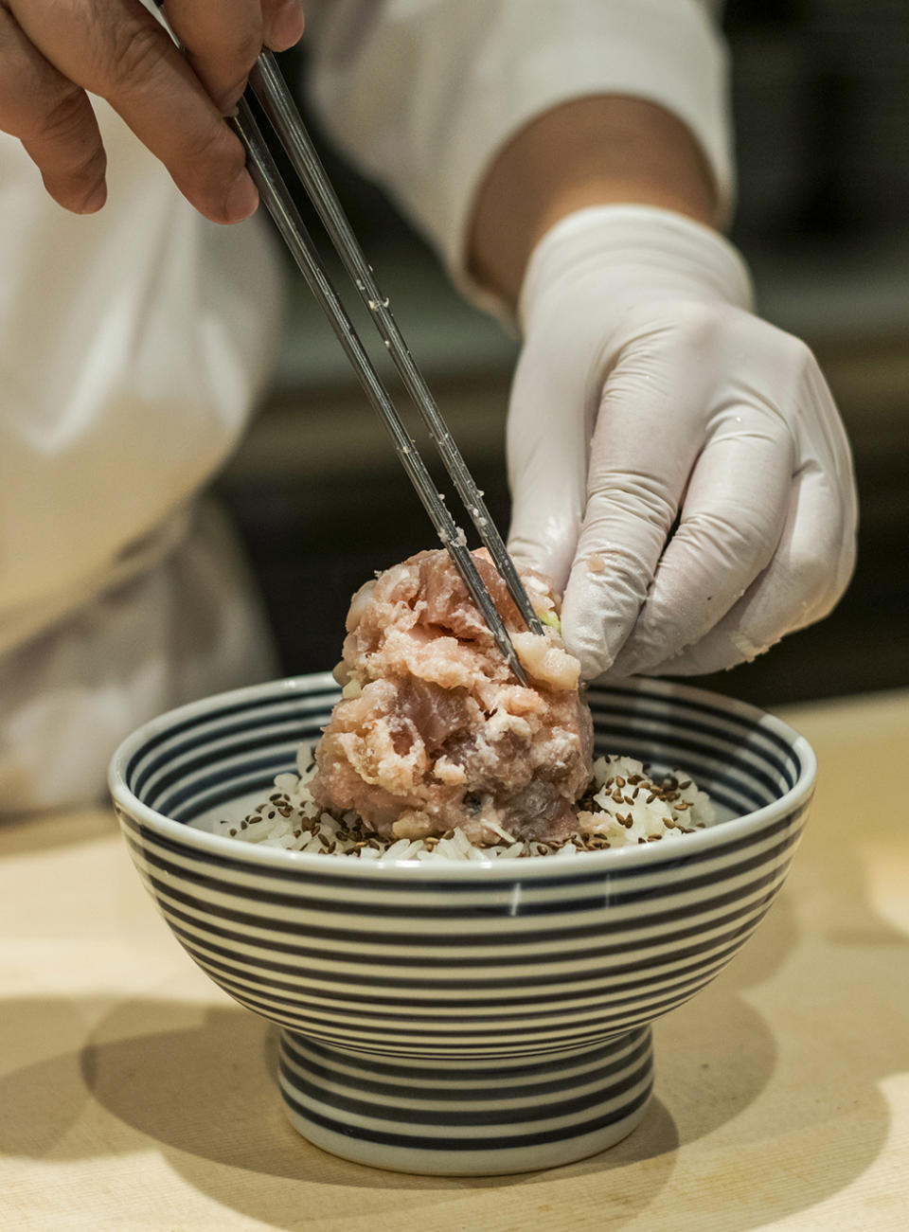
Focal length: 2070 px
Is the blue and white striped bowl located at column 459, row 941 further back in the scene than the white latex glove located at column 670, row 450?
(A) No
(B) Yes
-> (A)
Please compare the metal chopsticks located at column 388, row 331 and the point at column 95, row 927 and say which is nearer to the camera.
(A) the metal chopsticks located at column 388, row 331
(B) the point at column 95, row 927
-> (A)
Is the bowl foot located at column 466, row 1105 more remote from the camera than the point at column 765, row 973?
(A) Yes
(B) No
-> (B)
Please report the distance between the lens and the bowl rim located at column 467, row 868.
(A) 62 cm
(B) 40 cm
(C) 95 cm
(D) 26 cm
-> (B)
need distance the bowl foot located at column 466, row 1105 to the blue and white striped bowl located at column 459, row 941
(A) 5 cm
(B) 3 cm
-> (A)
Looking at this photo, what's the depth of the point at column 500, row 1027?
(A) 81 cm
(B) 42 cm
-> (B)
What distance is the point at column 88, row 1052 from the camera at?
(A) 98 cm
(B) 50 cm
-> (B)
